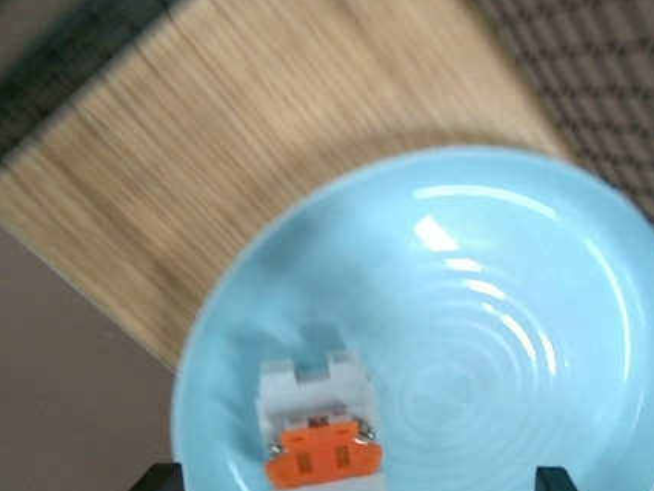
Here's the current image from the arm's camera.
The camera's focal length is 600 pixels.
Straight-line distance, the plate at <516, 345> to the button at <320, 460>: 8 centimetres.
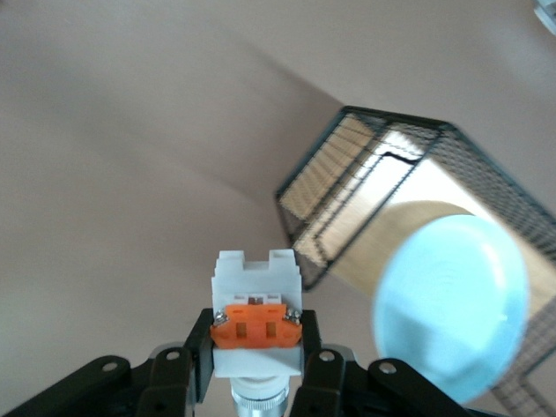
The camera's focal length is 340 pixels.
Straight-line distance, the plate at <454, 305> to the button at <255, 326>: 31 centimetres.
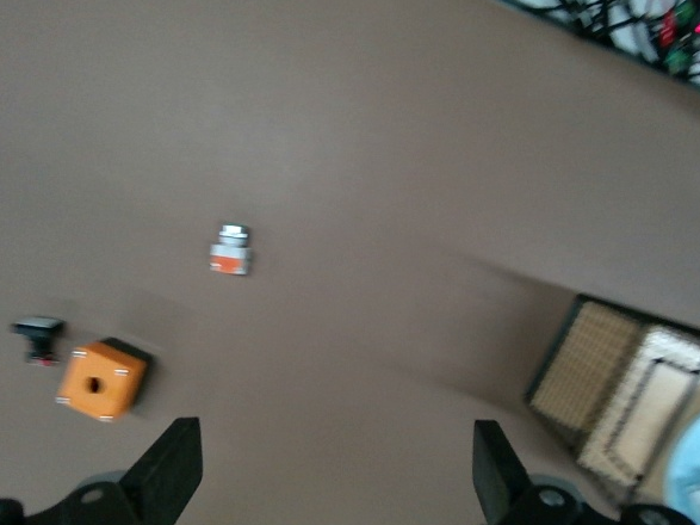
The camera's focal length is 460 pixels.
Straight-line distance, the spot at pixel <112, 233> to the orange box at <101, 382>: 20 centimetres.
